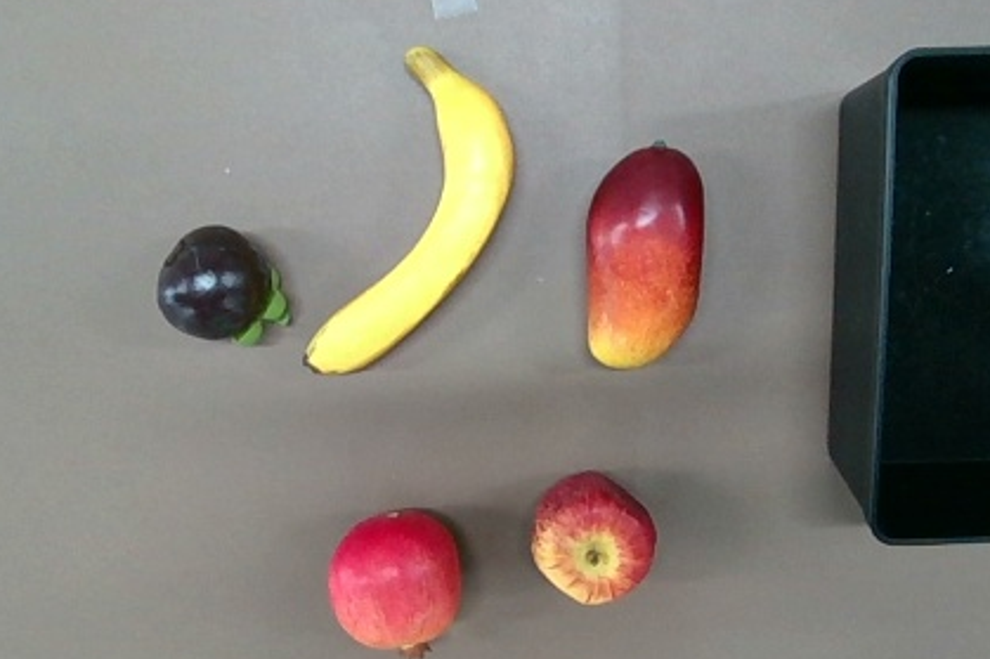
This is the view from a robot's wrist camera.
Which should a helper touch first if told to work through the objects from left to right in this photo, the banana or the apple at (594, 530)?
the banana
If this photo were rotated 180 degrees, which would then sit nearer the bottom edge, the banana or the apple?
the banana
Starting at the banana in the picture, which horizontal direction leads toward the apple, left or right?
right
